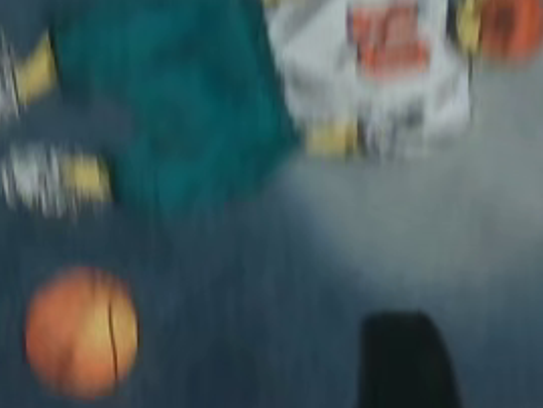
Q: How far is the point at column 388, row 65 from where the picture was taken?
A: 278 millimeters
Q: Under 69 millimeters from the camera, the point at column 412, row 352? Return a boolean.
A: false
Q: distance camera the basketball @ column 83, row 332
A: 258 millimeters
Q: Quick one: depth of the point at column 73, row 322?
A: 258 millimeters
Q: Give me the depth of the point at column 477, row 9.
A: 284 millimeters
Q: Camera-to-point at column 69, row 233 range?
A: 259 millimeters
